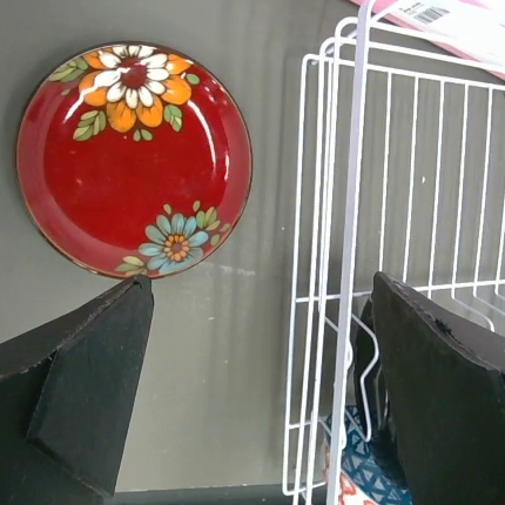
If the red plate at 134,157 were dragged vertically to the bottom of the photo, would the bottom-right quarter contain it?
No.

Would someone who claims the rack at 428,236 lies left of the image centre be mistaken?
Yes.

